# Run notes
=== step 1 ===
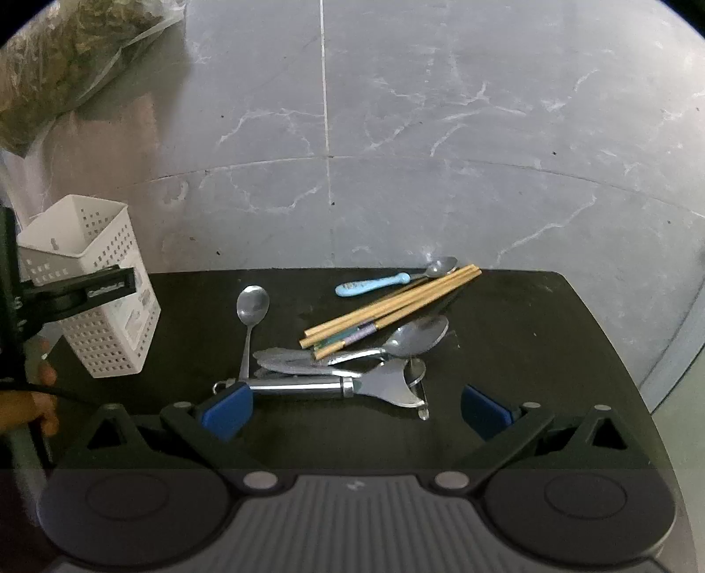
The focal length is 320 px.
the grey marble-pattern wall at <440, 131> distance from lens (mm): 305
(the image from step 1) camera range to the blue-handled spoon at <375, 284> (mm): 372
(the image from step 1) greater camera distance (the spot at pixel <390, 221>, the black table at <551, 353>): spot at pixel <390, 221>
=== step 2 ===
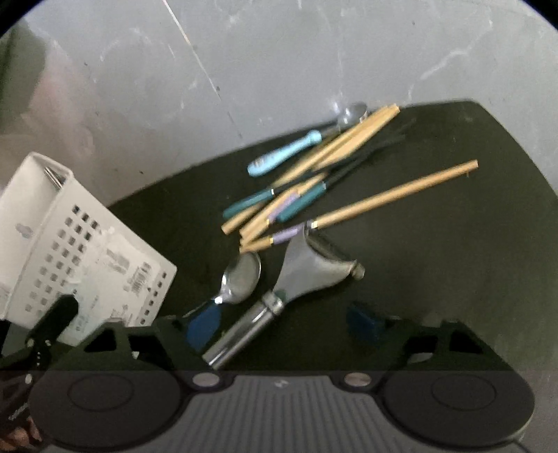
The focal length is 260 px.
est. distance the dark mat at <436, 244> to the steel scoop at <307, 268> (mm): 104
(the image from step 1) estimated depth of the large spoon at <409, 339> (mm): 284
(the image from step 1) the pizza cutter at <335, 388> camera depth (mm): 256
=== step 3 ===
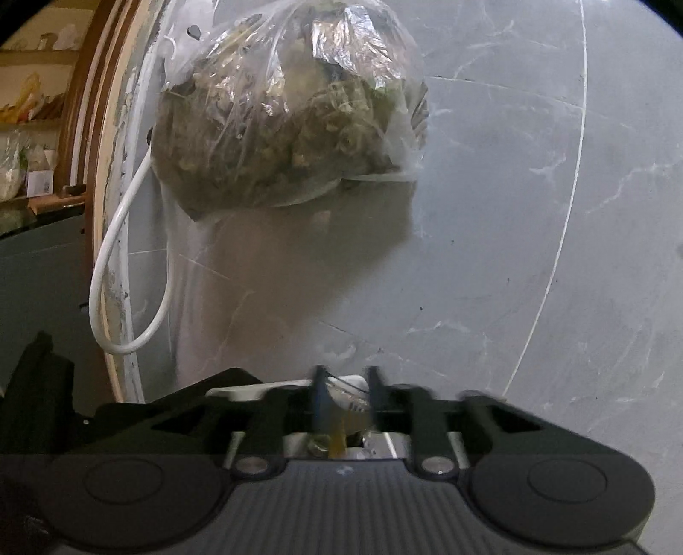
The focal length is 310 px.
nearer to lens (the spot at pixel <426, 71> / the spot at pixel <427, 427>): spot at pixel <427, 427>
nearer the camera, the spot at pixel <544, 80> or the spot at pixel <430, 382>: spot at pixel <544, 80>
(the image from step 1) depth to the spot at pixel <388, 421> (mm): 244
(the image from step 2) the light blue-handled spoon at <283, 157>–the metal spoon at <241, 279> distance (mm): 140
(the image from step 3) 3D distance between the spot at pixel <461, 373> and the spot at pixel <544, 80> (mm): 311
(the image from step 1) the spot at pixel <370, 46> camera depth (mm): 251
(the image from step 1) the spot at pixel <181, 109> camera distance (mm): 286
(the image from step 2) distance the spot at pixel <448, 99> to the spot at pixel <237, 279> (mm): 332
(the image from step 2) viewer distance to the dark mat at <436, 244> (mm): 176
